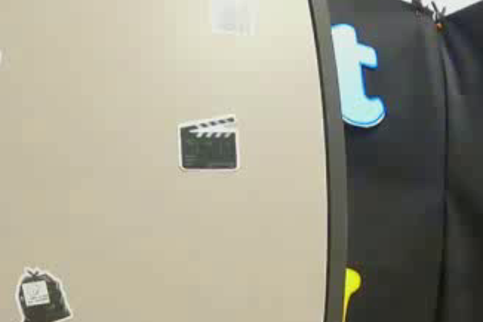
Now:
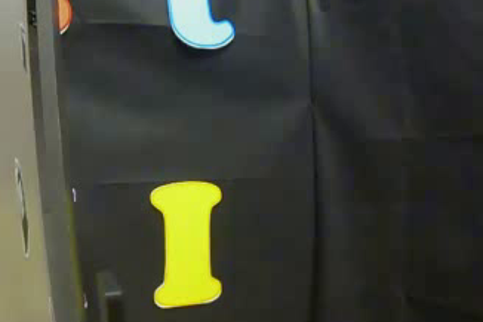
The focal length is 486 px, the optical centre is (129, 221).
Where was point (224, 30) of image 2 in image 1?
[376, 107]
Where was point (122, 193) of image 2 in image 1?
hidden
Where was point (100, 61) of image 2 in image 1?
hidden
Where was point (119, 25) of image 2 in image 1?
hidden
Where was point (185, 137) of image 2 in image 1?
hidden
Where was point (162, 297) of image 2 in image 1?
out of view
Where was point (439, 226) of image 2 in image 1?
out of view
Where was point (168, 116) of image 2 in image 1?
hidden
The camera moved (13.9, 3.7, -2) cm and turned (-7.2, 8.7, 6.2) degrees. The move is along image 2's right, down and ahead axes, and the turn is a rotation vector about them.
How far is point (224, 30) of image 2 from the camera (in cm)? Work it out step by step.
Match in image 1: (376, 107)
Lens distortion: too large to triangulate
Depth by eye ≈ 98.8 cm
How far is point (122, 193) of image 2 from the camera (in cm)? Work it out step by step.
Match in image 1: hidden, so can't triangulate
Depth by eye ≈ 98.6 cm
